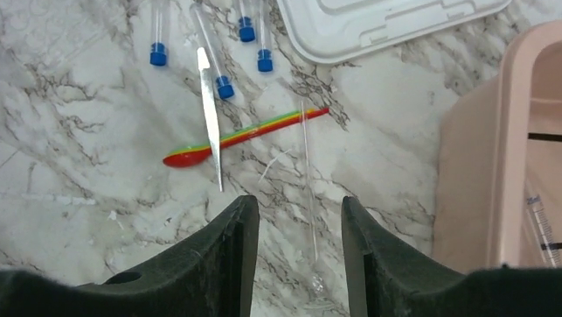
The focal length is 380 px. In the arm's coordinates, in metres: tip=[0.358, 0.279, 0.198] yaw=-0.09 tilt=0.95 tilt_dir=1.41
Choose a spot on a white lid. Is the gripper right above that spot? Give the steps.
White lid: pixel (360, 4)
Spot straight below the gripper: (287, 193)
Gap right in the picture ≈ 0.063 m
Gap up in the picture ≈ 0.160 m
Picture right, in the arm's axes = (cos(yaw), sin(yaw)) = (cos(-0.09), sin(-0.09)) = (0.996, -0.090)
Picture up, in the arm's axes = (-sin(yaw), cos(yaw)) = (0.090, 0.996)
Move = gap right * picture right + gap up * picture up = 0.063 * (0.996, -0.090) + 0.160 * (0.090, 0.996) = (0.077, 0.154) m
Goal = tip + move = (0.358, 0.279) + (0.077, 0.154) = (0.435, 0.433) m
Distance to move = sqrt(0.077^2 + 0.154^2) = 0.172 m
Lined up (within 0.02 m)? 0.172 >= 0.02, so no
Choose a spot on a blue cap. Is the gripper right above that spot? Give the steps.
Blue cap: pixel (159, 57)
Spot straight below the gripper: (287, 193)
Gap right in the picture ≈ -0.106 m
Gap up in the picture ≈ 0.114 m
Picture right, in the arm's axes = (cos(yaw), sin(yaw)) = (cos(-0.09), sin(-0.09)) = (0.996, -0.090)
Picture up, in the arm's axes = (-sin(yaw), cos(yaw)) = (0.090, 0.996)
Move = gap right * picture right + gap up * picture up = -0.106 * (0.996, -0.090) + 0.114 * (0.090, 0.996) = (-0.095, 0.123) m
Goal = tip + move = (0.358, 0.279) + (-0.095, 0.123) = (0.263, 0.402) m
Distance to move = sqrt((-0.095)^2 + 0.123^2) = 0.155 m
Lined up (within 0.02 m)? 0.155 >= 0.02, so no
